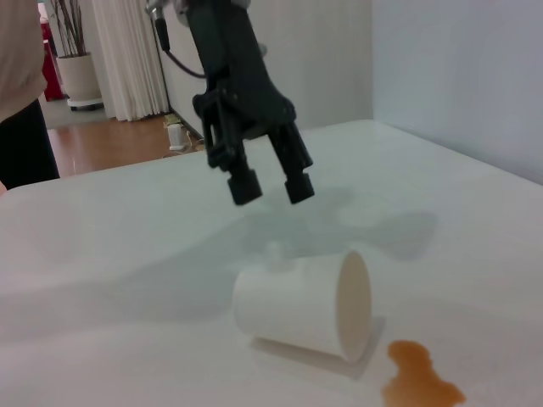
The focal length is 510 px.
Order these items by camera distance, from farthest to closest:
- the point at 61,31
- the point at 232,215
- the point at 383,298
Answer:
the point at 61,31
the point at 232,215
the point at 383,298

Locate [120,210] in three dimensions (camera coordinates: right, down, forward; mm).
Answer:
(-189, 7, 620)

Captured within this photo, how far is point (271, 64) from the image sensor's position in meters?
1.621

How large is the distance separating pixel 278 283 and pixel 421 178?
33.6cm

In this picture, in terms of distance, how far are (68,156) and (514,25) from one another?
252.5 cm

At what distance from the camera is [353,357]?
0.343 metres

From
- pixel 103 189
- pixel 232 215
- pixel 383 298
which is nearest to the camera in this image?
pixel 383 298

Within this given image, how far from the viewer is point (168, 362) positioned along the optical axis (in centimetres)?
36.6

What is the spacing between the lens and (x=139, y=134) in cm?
297.9

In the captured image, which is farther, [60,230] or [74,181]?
[74,181]

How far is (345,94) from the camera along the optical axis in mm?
1254

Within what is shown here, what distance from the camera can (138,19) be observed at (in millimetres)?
3179

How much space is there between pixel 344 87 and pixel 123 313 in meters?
0.952

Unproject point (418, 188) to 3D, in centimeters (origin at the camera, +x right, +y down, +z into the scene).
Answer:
(16.2, -1.9, 59.1)

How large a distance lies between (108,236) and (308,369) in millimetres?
303

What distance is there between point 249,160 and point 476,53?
1.065ft

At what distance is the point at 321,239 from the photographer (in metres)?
0.508

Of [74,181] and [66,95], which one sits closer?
[74,181]

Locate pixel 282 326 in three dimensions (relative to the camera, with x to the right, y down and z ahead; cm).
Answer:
(0.3, 8.0, 33.9)

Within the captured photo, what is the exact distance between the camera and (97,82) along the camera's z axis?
3432 millimetres

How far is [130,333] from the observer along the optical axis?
40.0cm

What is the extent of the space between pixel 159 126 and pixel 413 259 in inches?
110.57

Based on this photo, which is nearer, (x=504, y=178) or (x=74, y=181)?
(x=504, y=178)
